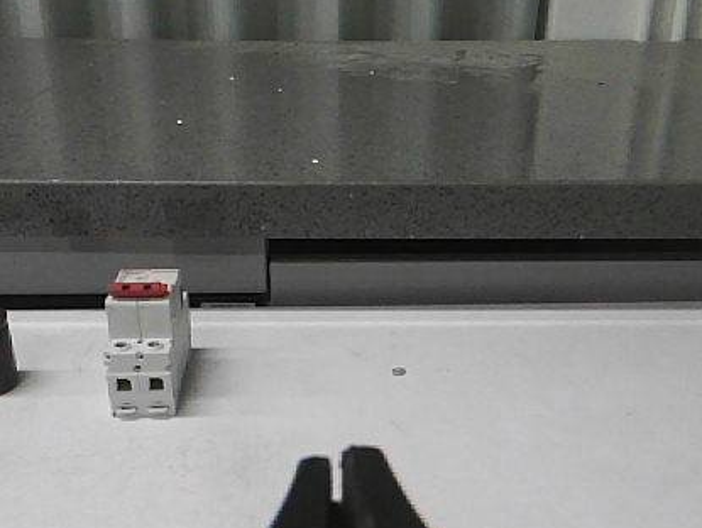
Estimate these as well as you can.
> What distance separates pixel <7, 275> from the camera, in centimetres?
57 centimetres.
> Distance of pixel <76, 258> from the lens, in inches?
22 inches.
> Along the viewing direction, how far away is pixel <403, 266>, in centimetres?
58 centimetres.
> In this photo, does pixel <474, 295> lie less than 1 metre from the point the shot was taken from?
Yes.
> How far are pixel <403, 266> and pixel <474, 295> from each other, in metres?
0.06 metres.
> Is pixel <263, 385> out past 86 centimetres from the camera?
No.
